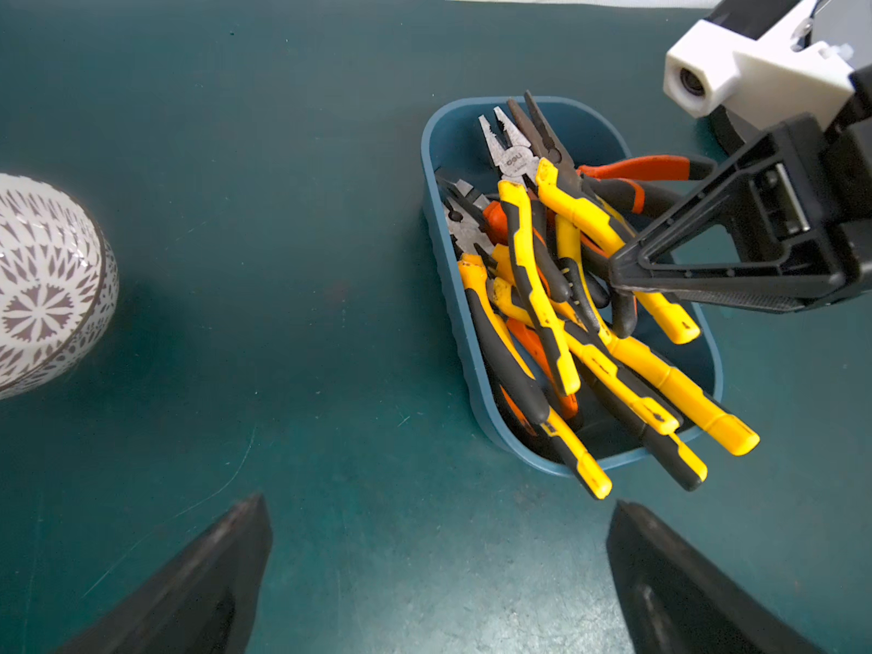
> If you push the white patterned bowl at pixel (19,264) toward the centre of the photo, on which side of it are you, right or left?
Left.
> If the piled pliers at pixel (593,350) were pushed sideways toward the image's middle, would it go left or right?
Left.
